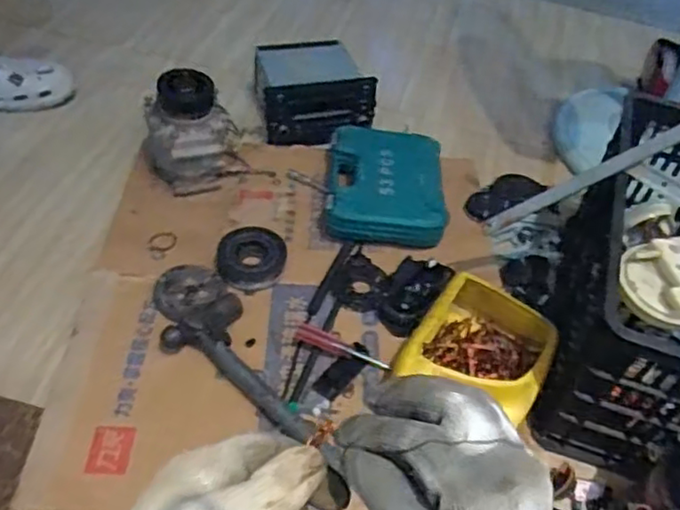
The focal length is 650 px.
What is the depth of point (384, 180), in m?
1.077
